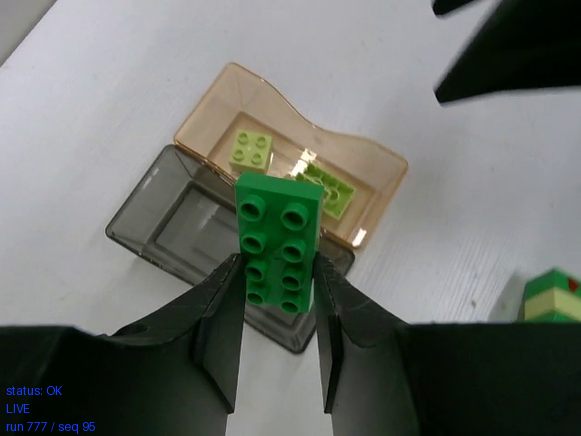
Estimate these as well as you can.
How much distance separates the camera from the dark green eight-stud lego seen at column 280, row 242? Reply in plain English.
From the lens, the dark green eight-stud lego seen at column 280, row 242 is about 13.5 cm away.
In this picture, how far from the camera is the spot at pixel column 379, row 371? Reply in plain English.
The spot at pixel column 379, row 371 lies at roughly 4.9 cm from the camera.
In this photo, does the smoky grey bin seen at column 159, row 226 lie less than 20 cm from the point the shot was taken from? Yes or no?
No.
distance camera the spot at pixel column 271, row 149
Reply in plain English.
The range from the camera to the spot at pixel column 271, row 149 is 31.2 cm.
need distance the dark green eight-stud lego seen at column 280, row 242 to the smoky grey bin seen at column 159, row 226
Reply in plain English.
The estimated distance from the smoky grey bin seen at column 159, row 226 to the dark green eight-stud lego seen at column 280, row 242 is 20.3 cm.
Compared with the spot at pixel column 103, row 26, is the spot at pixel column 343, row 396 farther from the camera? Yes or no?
No.
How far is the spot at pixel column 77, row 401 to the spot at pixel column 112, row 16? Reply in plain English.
The spot at pixel column 77, row 401 and the spot at pixel column 112, row 16 sit about 40.9 cm from each other.
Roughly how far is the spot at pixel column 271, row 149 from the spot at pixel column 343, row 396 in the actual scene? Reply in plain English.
The spot at pixel column 271, row 149 and the spot at pixel column 343, row 396 sit about 25.9 cm from each other.
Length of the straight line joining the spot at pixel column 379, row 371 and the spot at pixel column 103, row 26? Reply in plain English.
The distance from the spot at pixel column 379, row 371 to the spot at pixel column 103, row 26 is 41.3 cm.
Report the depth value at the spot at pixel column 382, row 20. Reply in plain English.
From the viewpoint of this photo, the spot at pixel column 382, row 20 is 36.0 cm away.
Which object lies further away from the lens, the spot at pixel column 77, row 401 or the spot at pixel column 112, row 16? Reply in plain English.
Looking at the spot at pixel column 77, row 401 and the spot at pixel column 112, row 16, the one further back is the spot at pixel column 112, row 16.
